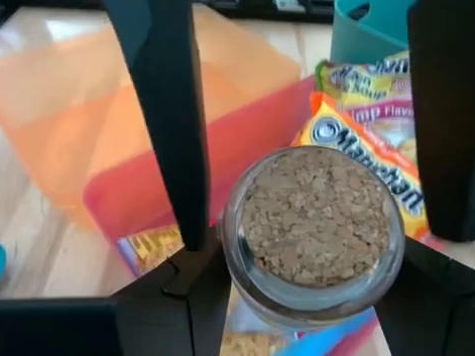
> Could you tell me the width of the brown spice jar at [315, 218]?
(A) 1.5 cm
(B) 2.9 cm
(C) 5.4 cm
(B) 2.9 cm
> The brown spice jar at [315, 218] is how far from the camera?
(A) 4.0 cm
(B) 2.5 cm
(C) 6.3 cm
(C) 6.3 cm
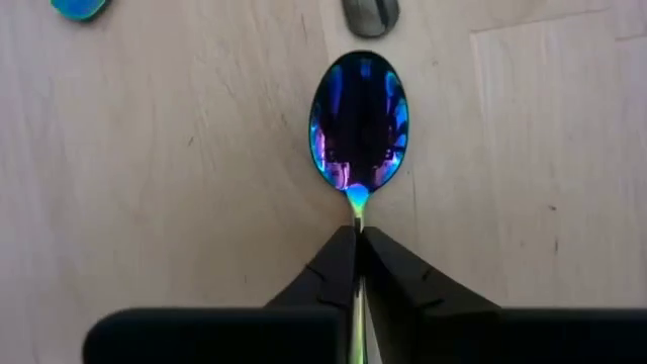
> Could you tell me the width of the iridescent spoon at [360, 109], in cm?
2.5 cm
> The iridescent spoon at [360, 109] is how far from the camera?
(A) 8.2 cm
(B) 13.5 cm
(A) 8.2 cm
